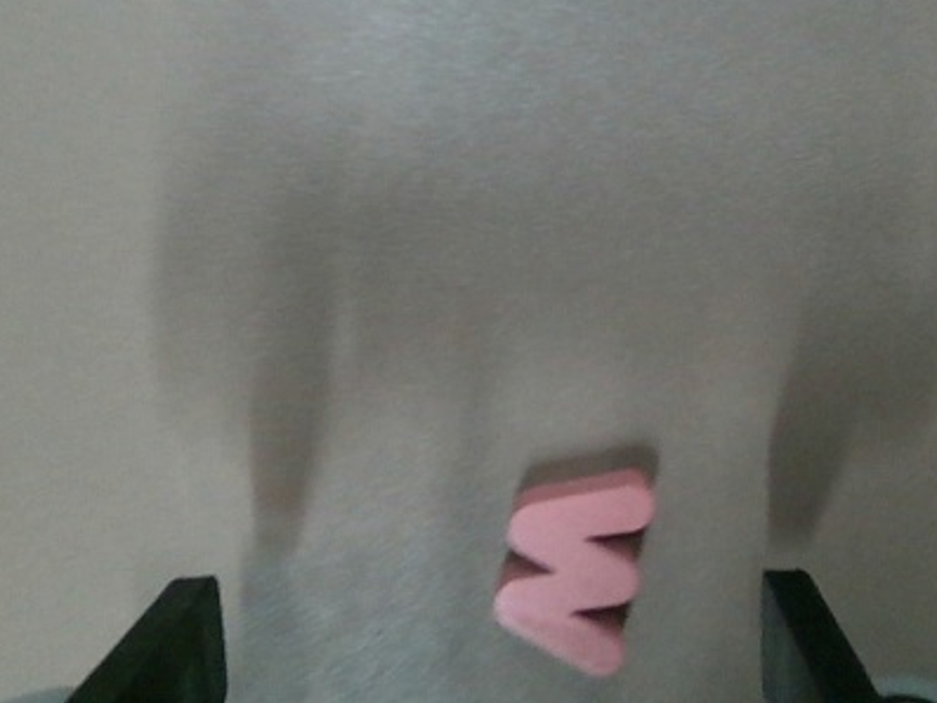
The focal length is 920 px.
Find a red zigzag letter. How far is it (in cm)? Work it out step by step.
Position in the image: (541, 605)
Edge pixels: (553, 655), (589, 477)
Size in pixels = √((589 - 553)² + (655 - 477)²) = 182 px
Actual size ≈ 3.2 cm
Distance = focal length × actual size / size in pixels = 920 × 3.2 / 182 = 16.2 cm
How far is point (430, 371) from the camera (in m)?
0.162
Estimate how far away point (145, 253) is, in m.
0.160
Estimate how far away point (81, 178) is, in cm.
15.9
